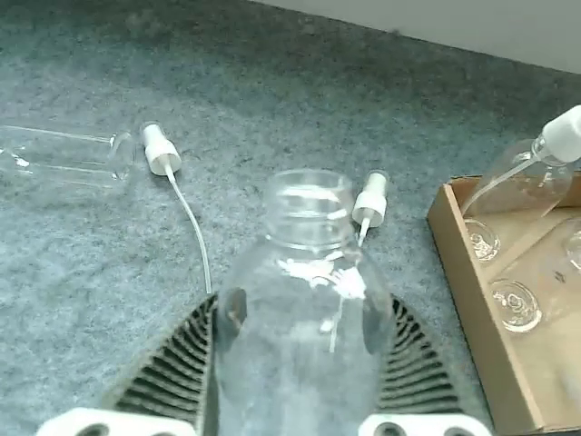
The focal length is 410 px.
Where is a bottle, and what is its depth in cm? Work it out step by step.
Pixel: (525, 183)
Opposite edges: (504, 153), (552, 208)
Span in pixels = √((552 - 504)² + (208 - 153)²) = 73 px
Physical span ≈ 4.0 cm
Depth = focal length × physical span / span in pixels = 410 × 4.0 / 73 = 22.5 cm
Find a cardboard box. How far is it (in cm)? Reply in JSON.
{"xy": [529, 401], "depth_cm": 20.6}
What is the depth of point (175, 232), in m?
0.293
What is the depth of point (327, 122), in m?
0.358
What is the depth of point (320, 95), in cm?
37.4
